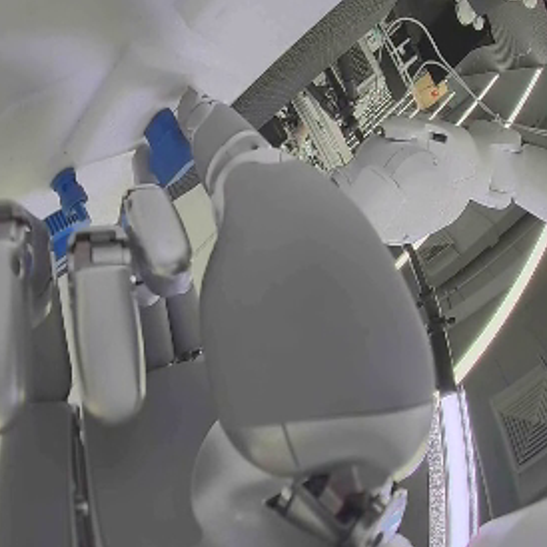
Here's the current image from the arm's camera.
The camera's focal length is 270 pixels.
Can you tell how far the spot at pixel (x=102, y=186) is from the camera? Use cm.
15.6 centimetres.
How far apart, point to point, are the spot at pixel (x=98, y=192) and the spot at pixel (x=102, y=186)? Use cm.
0.8 centimetres.
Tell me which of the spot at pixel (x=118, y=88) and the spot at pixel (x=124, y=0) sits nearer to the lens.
The spot at pixel (x=124, y=0).
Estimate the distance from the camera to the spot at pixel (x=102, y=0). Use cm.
4.3 centimetres.
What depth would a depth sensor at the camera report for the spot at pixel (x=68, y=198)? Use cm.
10.4 centimetres.
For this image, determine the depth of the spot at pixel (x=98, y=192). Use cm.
16.0 centimetres.
